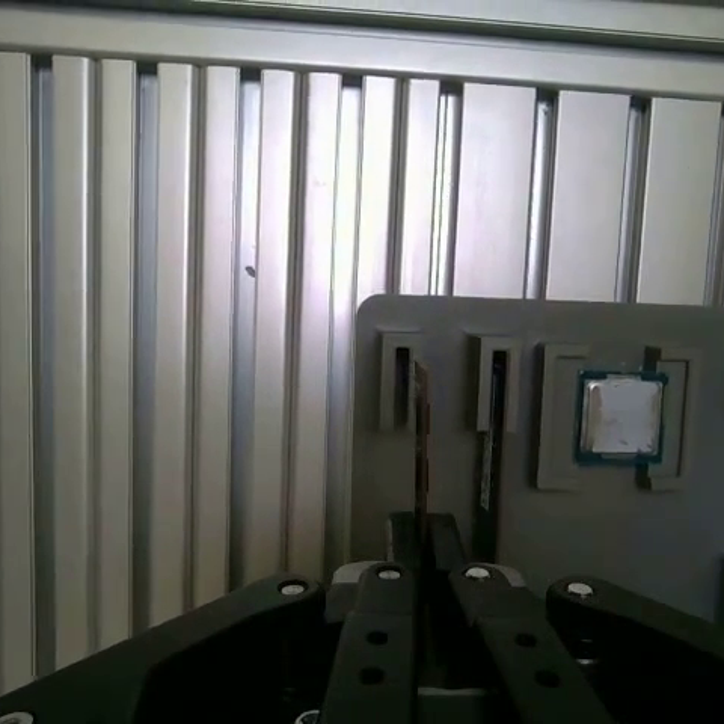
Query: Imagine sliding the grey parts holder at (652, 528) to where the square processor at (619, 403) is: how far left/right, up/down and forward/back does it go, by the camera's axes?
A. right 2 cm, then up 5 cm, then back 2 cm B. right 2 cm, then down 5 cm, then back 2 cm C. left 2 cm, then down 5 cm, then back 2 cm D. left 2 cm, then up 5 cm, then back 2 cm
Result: D
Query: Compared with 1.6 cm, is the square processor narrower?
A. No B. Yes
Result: A
